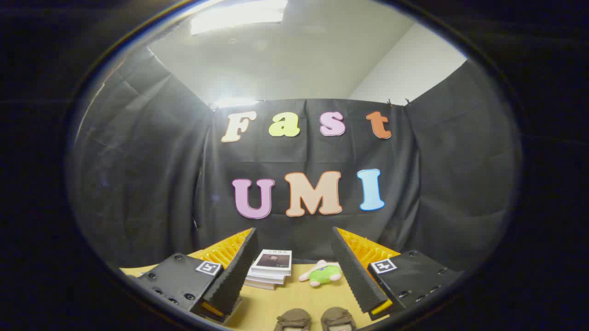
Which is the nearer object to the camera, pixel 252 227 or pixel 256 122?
pixel 252 227

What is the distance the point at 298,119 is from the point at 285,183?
0.616 meters

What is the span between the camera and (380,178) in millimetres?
963

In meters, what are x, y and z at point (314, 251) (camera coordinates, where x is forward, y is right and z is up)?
(0.847, 0.109, -0.596)

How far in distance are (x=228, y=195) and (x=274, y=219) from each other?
16.20 inches

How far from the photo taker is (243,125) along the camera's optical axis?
124.4cm

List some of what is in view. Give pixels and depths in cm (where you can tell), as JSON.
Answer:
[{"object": "green-and-white plush toy", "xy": [322, 274], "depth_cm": 46.2}, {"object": "table", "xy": [294, 299]}]

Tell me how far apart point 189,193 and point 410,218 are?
1652 millimetres

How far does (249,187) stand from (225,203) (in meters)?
0.241

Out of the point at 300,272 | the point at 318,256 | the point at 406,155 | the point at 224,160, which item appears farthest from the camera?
the point at 224,160

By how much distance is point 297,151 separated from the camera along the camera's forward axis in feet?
3.600

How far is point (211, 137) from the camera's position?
1225 mm

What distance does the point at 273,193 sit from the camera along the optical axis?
1014 mm

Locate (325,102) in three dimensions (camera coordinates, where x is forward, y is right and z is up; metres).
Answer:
(1.266, 0.257, 0.740)

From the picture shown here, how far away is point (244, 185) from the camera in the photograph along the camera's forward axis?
1.057 metres

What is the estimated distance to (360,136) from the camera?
109.2 cm

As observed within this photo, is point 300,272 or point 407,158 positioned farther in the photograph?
point 407,158

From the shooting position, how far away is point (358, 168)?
3.327 feet
